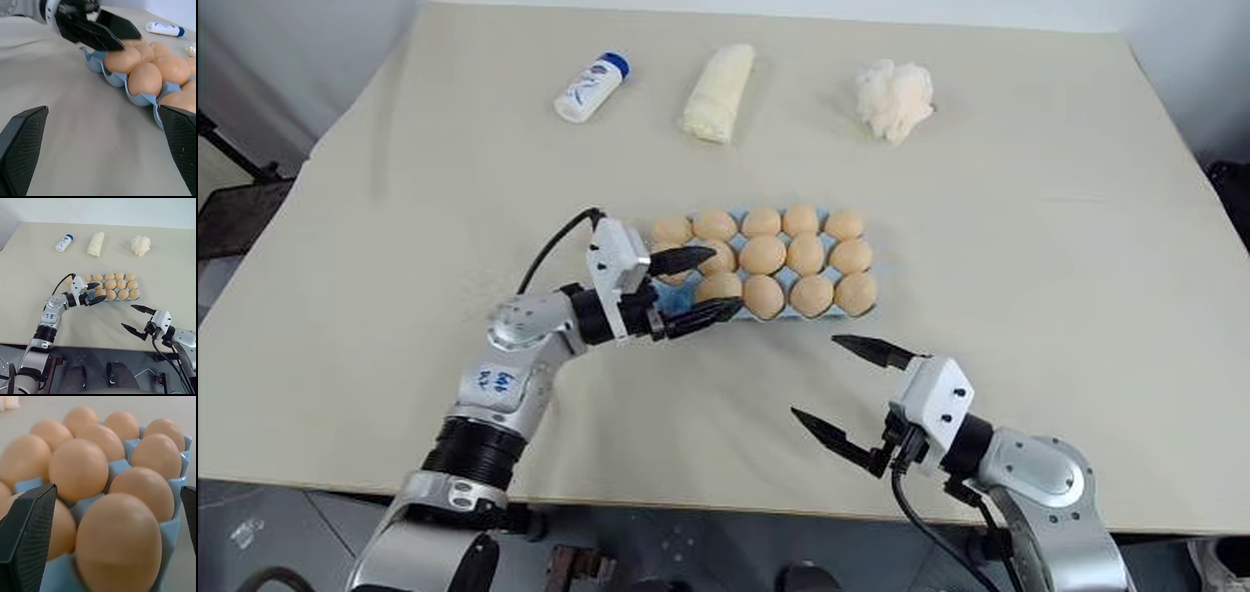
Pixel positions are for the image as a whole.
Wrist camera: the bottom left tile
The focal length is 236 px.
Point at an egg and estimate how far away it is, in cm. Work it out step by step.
Location: (117, 545)
Edge pixels: (75, 549), (161, 549)
Size in the image = 161 − 75 = 86 px
Physical size ≈ 3.8 cm
Distance = focal length × physical size ÷ size in the image = 236 × 3.8 ÷ 86 = 10.4 cm
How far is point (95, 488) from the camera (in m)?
0.154
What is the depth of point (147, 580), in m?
0.099
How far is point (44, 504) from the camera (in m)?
0.088
